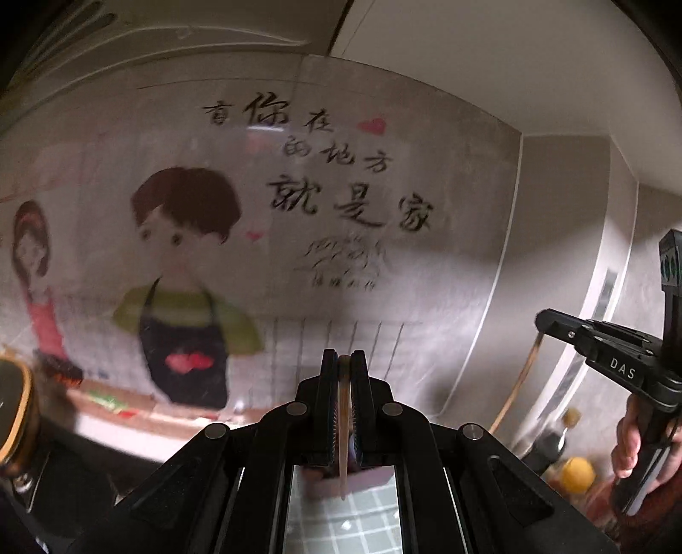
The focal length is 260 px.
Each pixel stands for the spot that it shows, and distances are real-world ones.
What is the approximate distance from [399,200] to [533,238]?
0.811 ft

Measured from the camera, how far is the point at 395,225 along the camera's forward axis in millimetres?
361

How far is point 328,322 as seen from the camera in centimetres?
39.5

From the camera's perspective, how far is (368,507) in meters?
0.359

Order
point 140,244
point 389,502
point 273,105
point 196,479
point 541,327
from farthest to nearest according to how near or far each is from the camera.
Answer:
1. point 389,502
2. point 140,244
3. point 273,105
4. point 541,327
5. point 196,479

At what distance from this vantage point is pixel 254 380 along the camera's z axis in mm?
407

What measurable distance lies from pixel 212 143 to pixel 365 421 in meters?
0.344

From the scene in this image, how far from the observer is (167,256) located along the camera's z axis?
30.6 centimetres

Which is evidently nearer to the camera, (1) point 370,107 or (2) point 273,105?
(2) point 273,105

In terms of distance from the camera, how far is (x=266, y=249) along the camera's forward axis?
1.100 feet

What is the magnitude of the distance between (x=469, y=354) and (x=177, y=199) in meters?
0.591

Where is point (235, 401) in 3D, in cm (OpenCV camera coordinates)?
(-19.4, 20.6, 41.7)

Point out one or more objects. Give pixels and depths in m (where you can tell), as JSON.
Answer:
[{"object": "wooden chopstick", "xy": [343, 443]}, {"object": "cartoon mural", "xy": [183, 298], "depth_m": 0.332}, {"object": "green checked mat", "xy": [362, 520]}, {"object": "purple utensil box", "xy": [375, 473], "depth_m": 0.368}, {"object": "pan", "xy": [13, 418]}]

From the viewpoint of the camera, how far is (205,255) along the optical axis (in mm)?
319

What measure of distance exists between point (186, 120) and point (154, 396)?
18.76 inches

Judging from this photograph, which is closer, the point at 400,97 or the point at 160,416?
the point at 400,97

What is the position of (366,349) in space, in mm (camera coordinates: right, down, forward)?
(41, 102, 430)

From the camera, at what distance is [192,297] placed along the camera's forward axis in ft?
1.098
